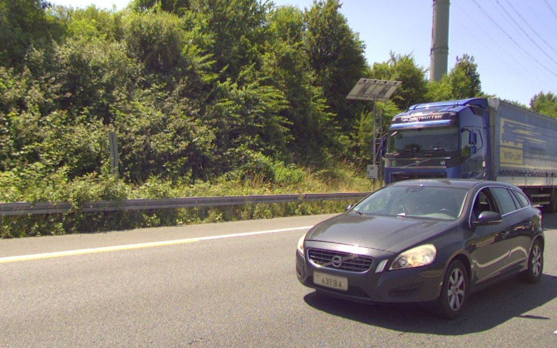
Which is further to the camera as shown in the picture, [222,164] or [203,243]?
[222,164]

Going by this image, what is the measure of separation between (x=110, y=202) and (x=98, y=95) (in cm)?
679

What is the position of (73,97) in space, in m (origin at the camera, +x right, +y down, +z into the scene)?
(-8.05, -2.94, 17.94)

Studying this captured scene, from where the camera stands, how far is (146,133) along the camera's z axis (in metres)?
18.2

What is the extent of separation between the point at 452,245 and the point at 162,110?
16.8 metres

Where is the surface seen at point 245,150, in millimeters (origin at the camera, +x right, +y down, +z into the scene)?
(-1564, -1012, 21749)

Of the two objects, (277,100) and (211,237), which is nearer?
(211,237)

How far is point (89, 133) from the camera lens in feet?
52.7

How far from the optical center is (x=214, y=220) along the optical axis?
50.7ft

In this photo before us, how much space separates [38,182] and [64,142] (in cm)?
309

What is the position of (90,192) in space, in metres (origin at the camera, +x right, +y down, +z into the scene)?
(-5.11, 0.50, 12.44)

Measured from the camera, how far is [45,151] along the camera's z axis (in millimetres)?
13803

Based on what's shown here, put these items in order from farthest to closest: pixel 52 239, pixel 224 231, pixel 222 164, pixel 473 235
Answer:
pixel 222 164, pixel 224 231, pixel 52 239, pixel 473 235

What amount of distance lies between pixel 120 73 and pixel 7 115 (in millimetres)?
7056

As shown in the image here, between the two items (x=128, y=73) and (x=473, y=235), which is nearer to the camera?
(x=473, y=235)

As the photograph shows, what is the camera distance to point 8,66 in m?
17.2

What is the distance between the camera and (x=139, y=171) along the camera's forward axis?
16.6m

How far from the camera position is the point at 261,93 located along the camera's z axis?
24.8m

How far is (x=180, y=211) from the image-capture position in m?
14.7

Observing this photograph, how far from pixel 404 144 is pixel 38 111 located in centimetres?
1268

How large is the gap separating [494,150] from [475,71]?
5395 cm

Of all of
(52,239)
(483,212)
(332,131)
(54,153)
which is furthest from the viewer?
(332,131)

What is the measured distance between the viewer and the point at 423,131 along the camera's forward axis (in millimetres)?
16193
